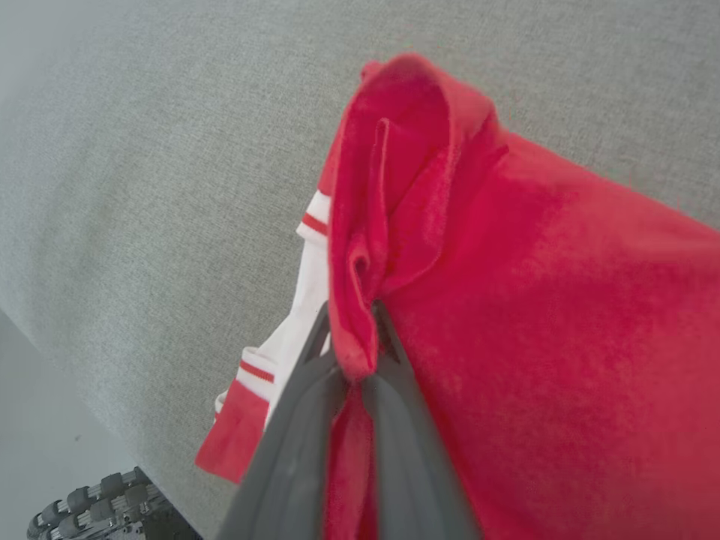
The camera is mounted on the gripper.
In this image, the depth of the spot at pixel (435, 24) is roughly 19 cm.
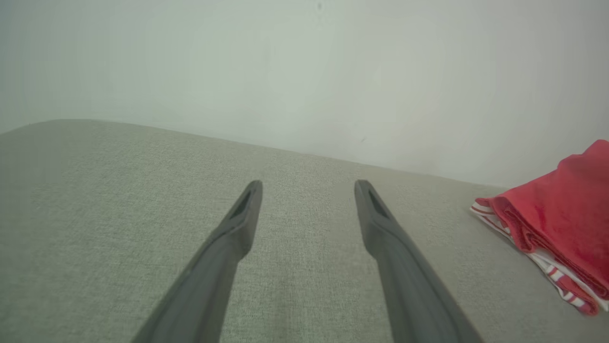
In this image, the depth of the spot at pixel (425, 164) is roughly 66 cm.
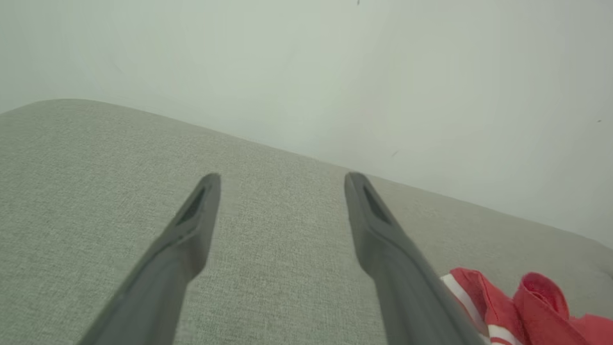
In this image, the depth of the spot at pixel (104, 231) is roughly 23 cm.
